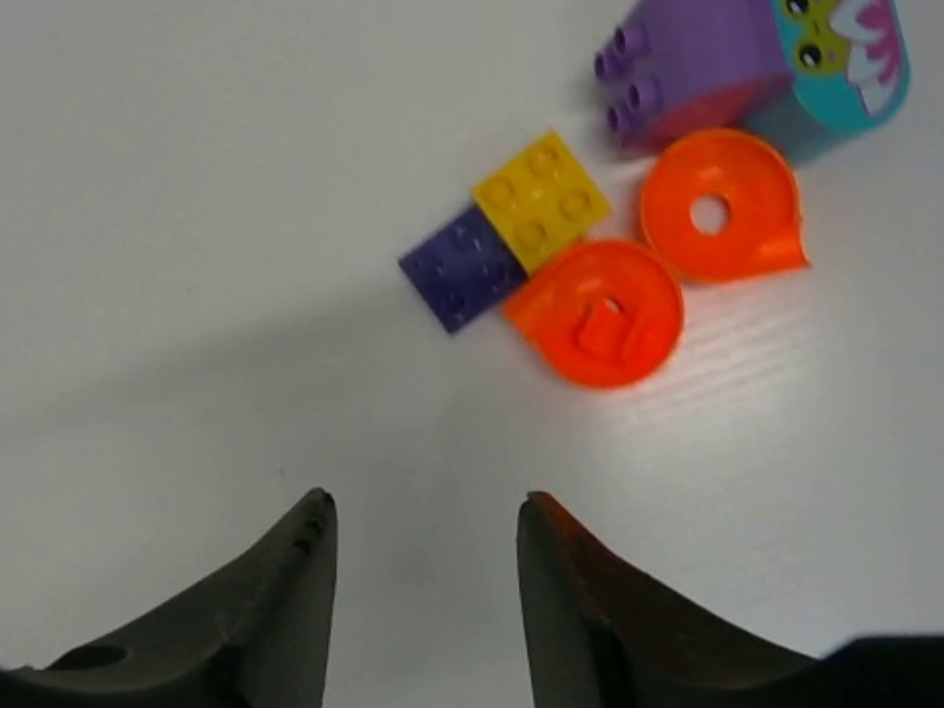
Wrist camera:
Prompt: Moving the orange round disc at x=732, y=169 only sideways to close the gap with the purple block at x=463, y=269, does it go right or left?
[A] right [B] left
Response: B

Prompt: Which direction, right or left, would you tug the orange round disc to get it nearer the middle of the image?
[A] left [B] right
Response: A

